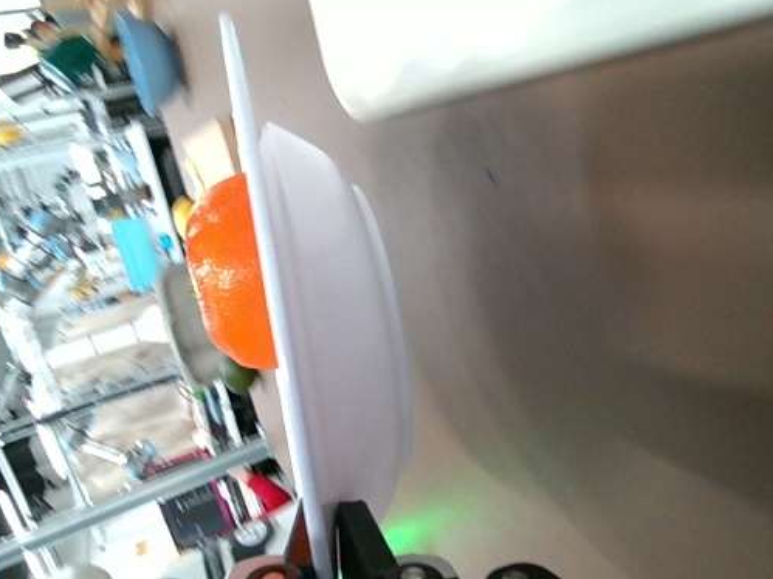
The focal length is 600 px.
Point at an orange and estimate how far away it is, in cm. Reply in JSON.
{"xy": [220, 245], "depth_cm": 18.8}
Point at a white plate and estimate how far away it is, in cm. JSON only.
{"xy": [344, 387], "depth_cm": 15.0}
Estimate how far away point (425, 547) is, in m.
0.498
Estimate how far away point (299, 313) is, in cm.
13.9
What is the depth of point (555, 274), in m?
0.237
